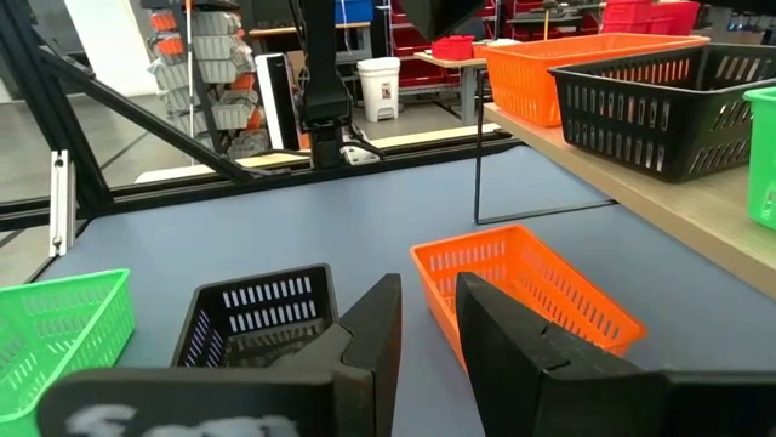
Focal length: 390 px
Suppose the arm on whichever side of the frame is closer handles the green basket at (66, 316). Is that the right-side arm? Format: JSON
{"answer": "no"}
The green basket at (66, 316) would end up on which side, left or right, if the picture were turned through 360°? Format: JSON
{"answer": "left"}
